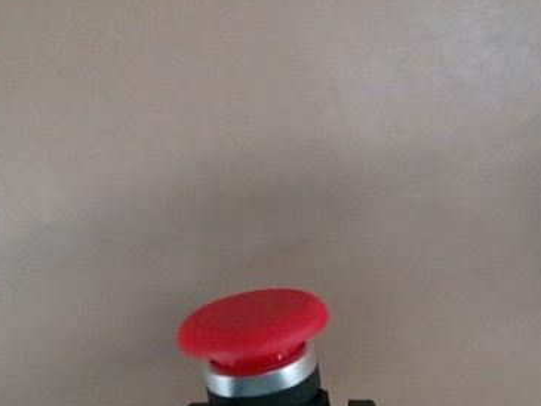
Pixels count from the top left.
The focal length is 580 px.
1. Is it the case that pixel (98,73) is closer to the camera than the red button at (255,329)?
No
2. Give the depth of pixel (473,141) relative to the camera. Use mm.
288
3. What is the depth value of pixel (200,254)? Use mm.
318
4. In this picture, how far from the camera is pixel (400,254)? Use mm.
301
5. Between pixel (531,328) and pixel (108,110), what's the distance? Use mm.
255
6. Tell me the distance between the red button at (255,329) and pixel (200,254). Use mm.
185
7. I'd like the distance from the camera to pixel (531,328). Use mm.
296
8. What depth does the camera see pixel (374,108) at? Use mm.
294
